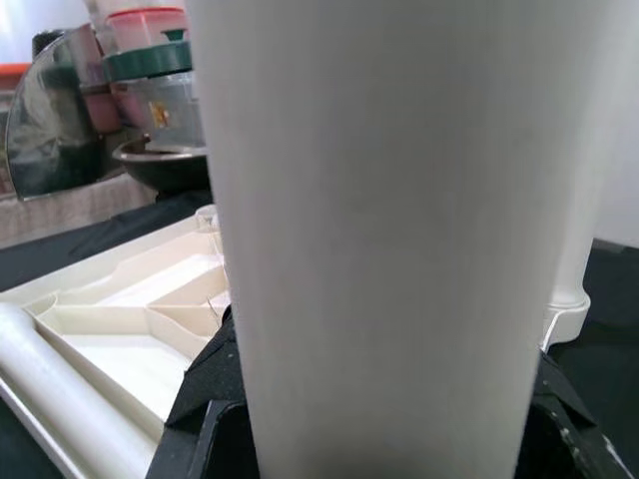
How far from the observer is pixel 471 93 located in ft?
0.14

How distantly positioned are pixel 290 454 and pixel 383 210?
3.8 centimetres

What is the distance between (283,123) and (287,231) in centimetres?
1.3

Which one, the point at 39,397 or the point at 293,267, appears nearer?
the point at 293,267

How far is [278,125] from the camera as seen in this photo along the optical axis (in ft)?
0.15

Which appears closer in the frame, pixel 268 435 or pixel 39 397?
pixel 268 435

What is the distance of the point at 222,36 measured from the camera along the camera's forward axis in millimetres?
45

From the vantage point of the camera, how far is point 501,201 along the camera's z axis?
0.151 ft

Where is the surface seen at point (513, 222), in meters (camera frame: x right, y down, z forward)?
(0.022, -0.001, 0.047)

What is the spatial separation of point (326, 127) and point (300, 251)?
0.02 metres

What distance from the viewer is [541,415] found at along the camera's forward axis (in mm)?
62

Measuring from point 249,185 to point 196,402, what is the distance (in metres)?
0.04

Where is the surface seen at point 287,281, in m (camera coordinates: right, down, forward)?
(-0.005, 0.006, 0.054)

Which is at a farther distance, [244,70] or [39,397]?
[39,397]

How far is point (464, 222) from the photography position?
0.05 m

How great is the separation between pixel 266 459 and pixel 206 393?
1.3 cm

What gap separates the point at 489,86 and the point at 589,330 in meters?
0.39

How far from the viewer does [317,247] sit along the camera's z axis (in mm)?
51

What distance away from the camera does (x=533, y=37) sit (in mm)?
41

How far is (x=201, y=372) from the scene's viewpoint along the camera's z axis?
0.221 feet

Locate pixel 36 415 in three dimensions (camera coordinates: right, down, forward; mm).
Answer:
(-170, 108, 239)
